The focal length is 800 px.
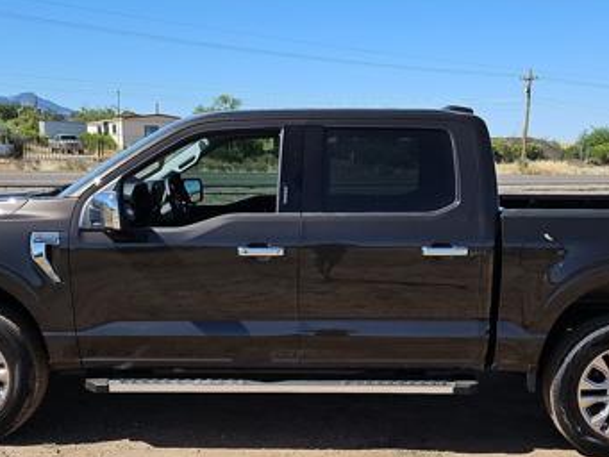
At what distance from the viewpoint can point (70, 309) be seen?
4697 mm

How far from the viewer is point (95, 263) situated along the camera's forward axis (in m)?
4.66

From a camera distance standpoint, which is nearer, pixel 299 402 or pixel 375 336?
pixel 375 336

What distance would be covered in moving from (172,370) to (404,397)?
181 cm

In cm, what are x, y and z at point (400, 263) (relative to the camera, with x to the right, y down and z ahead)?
(55, 20, 456)

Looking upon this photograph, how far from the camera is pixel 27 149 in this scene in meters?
70.8

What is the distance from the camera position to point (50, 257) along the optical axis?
4.68 m

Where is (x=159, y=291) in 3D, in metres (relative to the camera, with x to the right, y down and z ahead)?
(-0.84, 0.37, 4.66)

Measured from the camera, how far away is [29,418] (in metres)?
4.96

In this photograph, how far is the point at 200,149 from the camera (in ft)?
16.3

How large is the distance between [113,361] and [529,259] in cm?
251

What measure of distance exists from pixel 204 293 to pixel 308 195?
2.72 ft

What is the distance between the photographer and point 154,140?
4782 mm

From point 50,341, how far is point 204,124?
157 centimetres

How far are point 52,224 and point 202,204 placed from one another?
1.10m

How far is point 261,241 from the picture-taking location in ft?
15.1

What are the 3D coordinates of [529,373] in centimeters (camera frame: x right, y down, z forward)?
(136, 88, 475)

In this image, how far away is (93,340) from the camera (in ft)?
15.5

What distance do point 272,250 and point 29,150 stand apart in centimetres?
6916

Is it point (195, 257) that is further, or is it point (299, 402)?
point (299, 402)
